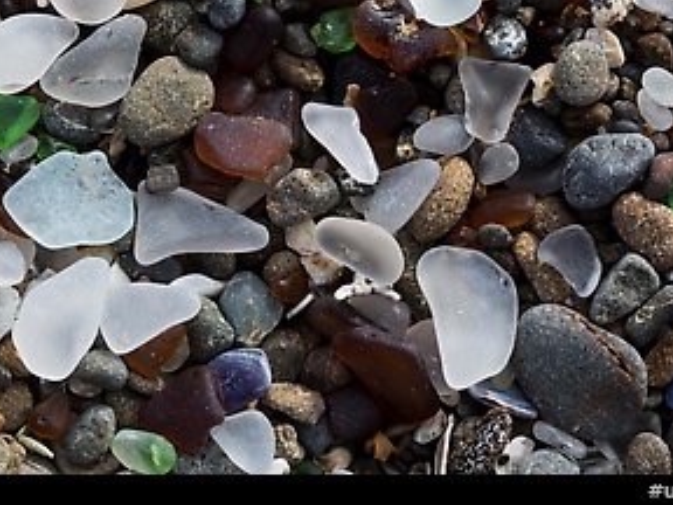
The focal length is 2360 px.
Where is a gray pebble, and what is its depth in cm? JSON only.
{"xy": [578, 372], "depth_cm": 36.1}
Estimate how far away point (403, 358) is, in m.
0.361
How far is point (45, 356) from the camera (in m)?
0.361
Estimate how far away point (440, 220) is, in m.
0.369
